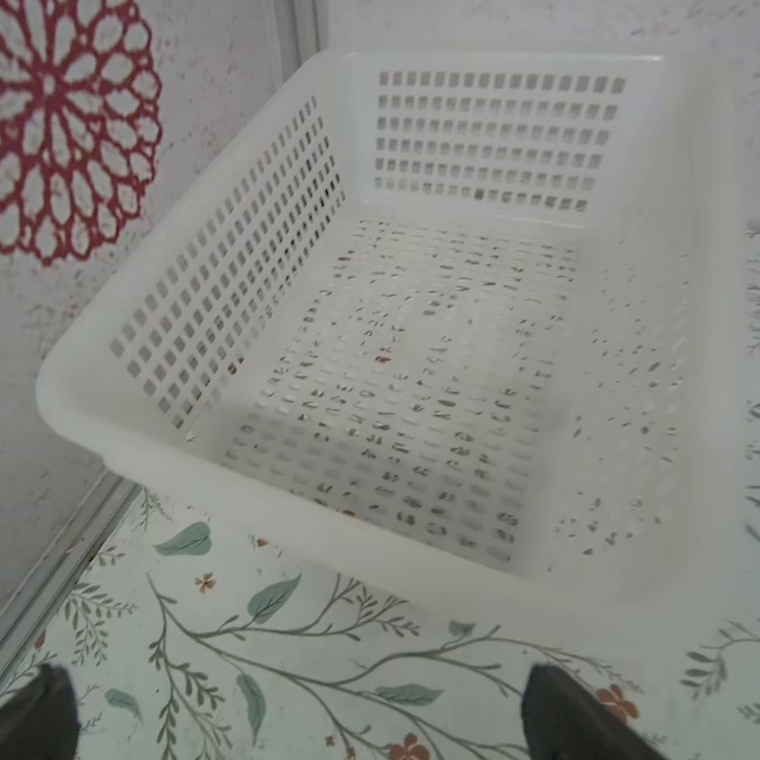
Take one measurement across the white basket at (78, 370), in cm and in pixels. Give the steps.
Physical span ≈ 26.4 cm
Edges: (63, 335), (731, 363)
Span in the image = √((731 - 63)² + (363 - 335)²) = 669 px
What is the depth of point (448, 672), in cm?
21.6
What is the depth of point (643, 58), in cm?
28.0
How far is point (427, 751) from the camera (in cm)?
20.2
